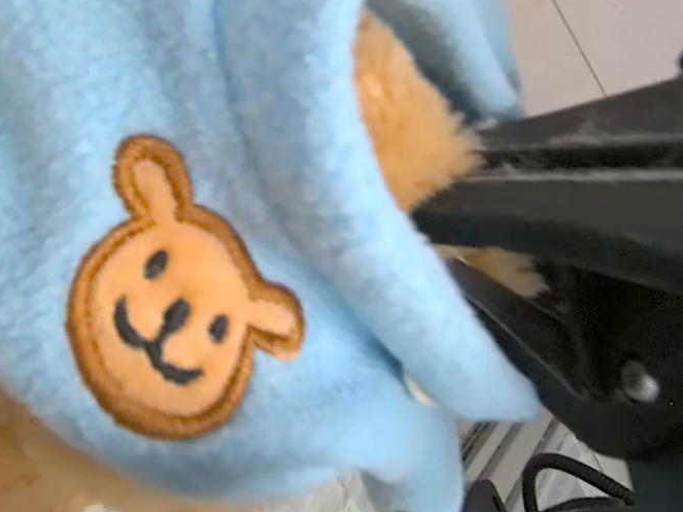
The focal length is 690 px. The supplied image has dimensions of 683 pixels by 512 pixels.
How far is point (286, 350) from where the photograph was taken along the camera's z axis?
0.103 meters

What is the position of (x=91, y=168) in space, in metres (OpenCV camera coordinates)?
(-0.034, -0.011, 0.088)

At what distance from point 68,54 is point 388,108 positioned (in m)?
0.053

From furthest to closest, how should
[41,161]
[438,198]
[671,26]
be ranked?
[671,26] > [438,198] > [41,161]

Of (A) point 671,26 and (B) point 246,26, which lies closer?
(B) point 246,26

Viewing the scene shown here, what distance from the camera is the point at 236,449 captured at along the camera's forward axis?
101 millimetres

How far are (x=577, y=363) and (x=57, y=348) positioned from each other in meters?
0.107

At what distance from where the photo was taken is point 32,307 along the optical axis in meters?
0.088

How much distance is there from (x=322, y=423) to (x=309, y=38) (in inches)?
2.08

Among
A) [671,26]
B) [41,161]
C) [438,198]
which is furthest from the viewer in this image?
[671,26]

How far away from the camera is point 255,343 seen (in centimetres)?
10.1

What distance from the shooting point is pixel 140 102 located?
0.089 metres

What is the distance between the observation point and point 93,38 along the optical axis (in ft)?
0.279

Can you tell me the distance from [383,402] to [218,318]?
0.105 ft

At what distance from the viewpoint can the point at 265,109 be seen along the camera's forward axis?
0.294ft

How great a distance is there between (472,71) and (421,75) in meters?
0.014

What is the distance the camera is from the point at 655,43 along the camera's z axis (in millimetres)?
670

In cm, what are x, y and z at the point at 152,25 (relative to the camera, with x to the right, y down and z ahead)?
(-2.6, -2.9, 8.8)

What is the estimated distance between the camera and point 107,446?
3.72 inches

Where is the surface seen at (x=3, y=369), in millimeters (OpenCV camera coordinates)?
(-46, 14, 88)

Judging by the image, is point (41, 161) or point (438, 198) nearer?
point (41, 161)

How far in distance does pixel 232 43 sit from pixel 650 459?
0.123 metres
